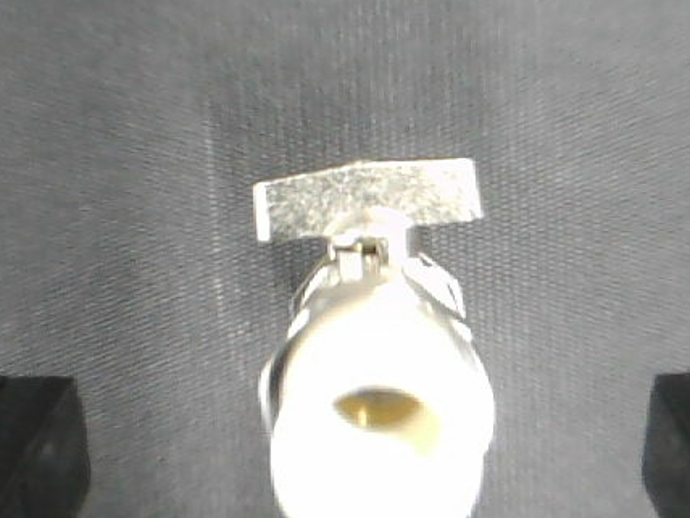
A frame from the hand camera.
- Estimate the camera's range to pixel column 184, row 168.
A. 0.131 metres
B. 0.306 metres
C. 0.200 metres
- C
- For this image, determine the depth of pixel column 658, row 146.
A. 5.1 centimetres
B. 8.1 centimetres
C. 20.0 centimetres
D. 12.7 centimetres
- C
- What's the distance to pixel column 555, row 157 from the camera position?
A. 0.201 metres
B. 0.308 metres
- A
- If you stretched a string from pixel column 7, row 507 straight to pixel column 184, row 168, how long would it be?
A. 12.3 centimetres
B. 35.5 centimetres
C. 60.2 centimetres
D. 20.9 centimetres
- A
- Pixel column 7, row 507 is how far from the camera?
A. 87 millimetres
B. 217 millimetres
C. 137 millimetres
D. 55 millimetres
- A
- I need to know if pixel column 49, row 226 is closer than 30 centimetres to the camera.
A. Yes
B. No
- A
